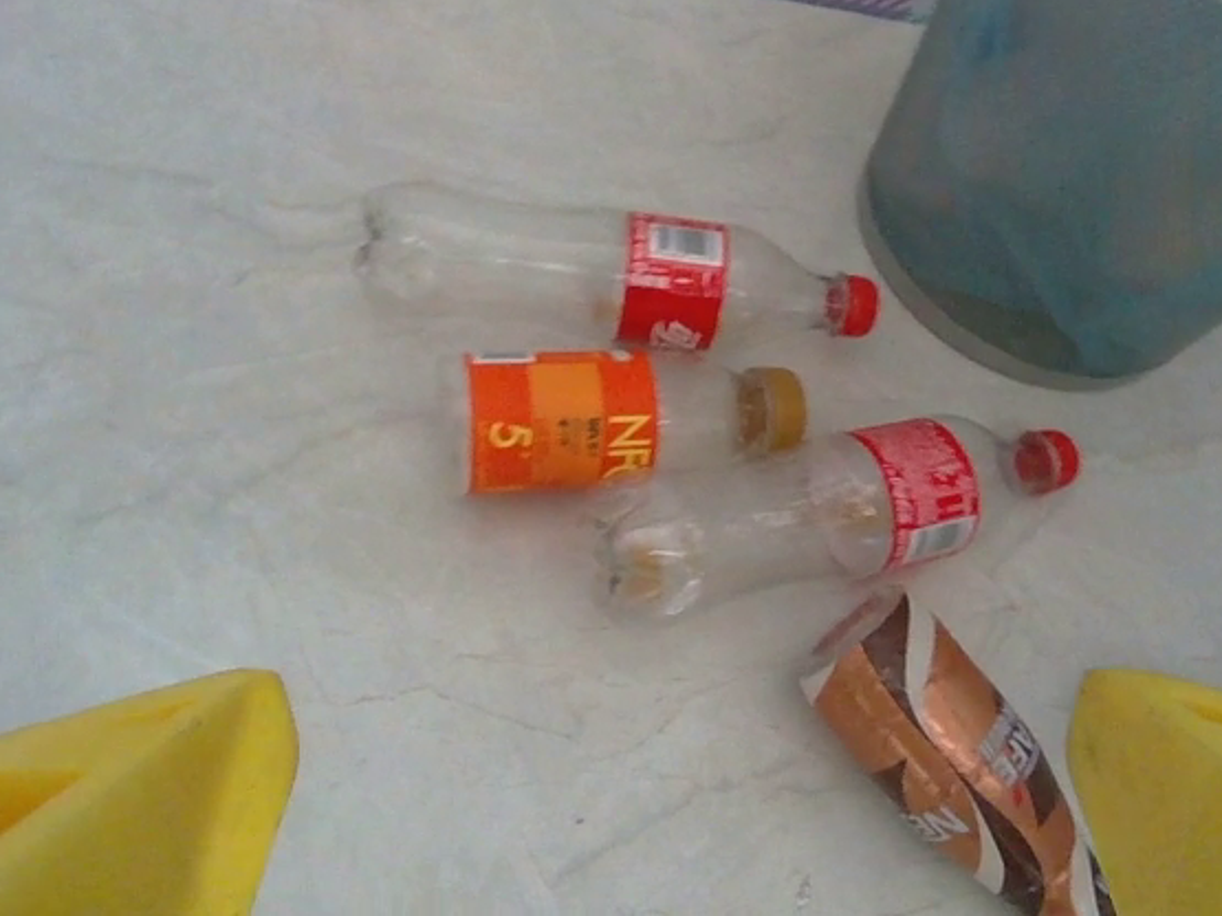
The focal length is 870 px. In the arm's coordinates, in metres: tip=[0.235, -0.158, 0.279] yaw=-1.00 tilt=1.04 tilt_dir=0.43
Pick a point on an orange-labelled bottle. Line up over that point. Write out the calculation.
Orange-labelled bottle: pixel (560, 423)
Going straight down, the gripper lands at: (510, 871)
Error right in the image ~ 0.002 m
Error up in the image ~ 0.151 m
Image right, in the arm's axes = (cos(yaw), sin(yaw)) = (cos(-1.00), sin(-1.00)) = (0.540, -0.841)
Image up, in the arm's axes = (-sin(yaw), cos(yaw)) = (0.841, 0.540)
Move = error right * image right + error up * image up = 0.002 * (0.540, -0.841) + 0.151 * (0.841, 0.540) = (0.128, 0.080) m
Target = tip + move = (0.235, -0.158) + (0.128, 0.080) = (0.363, -0.078) m
Distance to move = sqrt(0.128**2 + 0.080**2) = 0.151 m
Lined up before the move (within 0.02 m)? 0.151 >= 0.02, so no
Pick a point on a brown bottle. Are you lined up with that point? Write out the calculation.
Brown bottle: pixel (934, 725)
Going straight down, the gripper lands at: (510, 871)
Error right in the image ~ 0.142 m
Error up in the image ~ 0.043 m
Image right, in the arm's axes = (cos(yaw), sin(yaw)) = (cos(-1.00), sin(-1.00)) = (0.540, -0.841)
Image up, in the arm's axes = (-sin(yaw), cos(yaw)) = (0.841, 0.540)
Move = error right * image right + error up * image up = 0.142 * (0.540, -0.841) + 0.043 * (0.841, 0.540) = (0.113, -0.096) m
Target = tip + move = (0.235, -0.158) + (0.113, -0.096) = (0.348, -0.254) m
Distance to move = sqrt(0.113**2 + (-0.096)**2) = 0.148 m
Lined up (within 0.02 m)? 0.148 >= 0.02, so no
